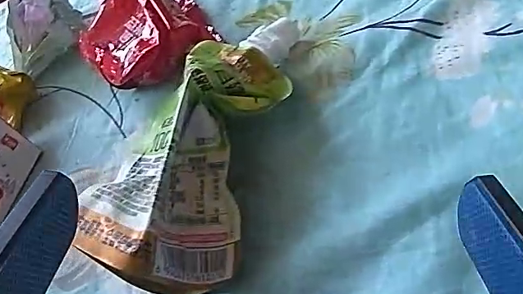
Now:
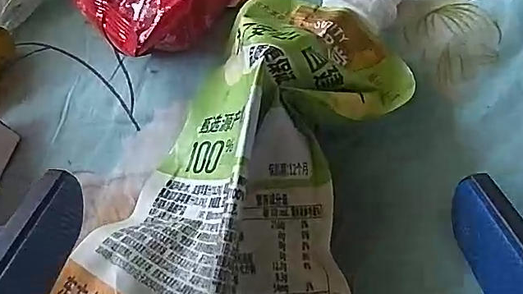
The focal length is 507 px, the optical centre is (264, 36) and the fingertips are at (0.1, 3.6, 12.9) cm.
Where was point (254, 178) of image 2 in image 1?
[186, 147]
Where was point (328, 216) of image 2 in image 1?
[226, 168]
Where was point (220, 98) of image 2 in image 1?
[174, 107]
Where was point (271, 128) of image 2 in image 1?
[196, 117]
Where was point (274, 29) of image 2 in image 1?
[202, 59]
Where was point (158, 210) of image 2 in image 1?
[131, 174]
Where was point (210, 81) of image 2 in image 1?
[169, 99]
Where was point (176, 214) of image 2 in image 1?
[141, 174]
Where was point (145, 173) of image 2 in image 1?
[126, 157]
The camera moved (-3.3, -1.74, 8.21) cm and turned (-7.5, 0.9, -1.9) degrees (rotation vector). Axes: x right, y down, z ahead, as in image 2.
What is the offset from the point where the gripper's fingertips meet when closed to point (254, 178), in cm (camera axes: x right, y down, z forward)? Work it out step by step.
Match in image 1: (186, 147)
Lens distortion: small
Corrected for the turn = (186, 147) rotated by (7.5, -0.9, 1.9) degrees = (177, 77)
Shift in y = 77 - 178 = -101 px
Pixels from centre = 77 - 36 = 41 px
Depth = (focal length · move down - pixels from centre · move ahead) / shift = (507 · (-1.74) - 41 · 8.21) / (-101) = (-882.18 - 336.61) / (-101) = -1218.79 / (-101) = 12.1 cm
Right of the camera = (x - centre x) · depth / focal length = (254 - 264) · 12.1 / 507 = -0.2 cm
Down from the camera = (y - centre y) · depth / focal length = (178 - 36) · 12.1 / 507 = 3.4 cm
Offset = (right, down, depth) - fingertips = (-0.2, 3.4, 12.1) - (0.1, 3.6, 12.9) = (-0.3, -0.2, -0.8) cm
Between the fingers? yes
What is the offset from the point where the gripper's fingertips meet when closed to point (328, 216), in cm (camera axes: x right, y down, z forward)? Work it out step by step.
Match in image 1: (226, 168)
Lens distortion: small
Corrected for the turn = (226, 168) rotated by (7.5, -0.9, 1.9) degrees = (216, 98)
Shift in y = 98 - 216 = -118 px
Pixels from centre = 98 - 36 = 62 px
Depth = (focal length · move down - pixels from centre · move ahead) / shift = (507 · (-1.74) - 62 · 8.21) / (-118) = (-882.18 - 509.02) / (-118) = -1391.2 / (-118) = 11.8 cm
Right of the camera ≈ 1.6 cm
Down from the camera ≈ 4.4 cm
Offset = (right, down, depth) - fingertips = (1.6, 4.4, 11.8) - (0.1, 3.6, 12.9) = (1.5, 0.8, -1.1) cm
Between the fingers? yes
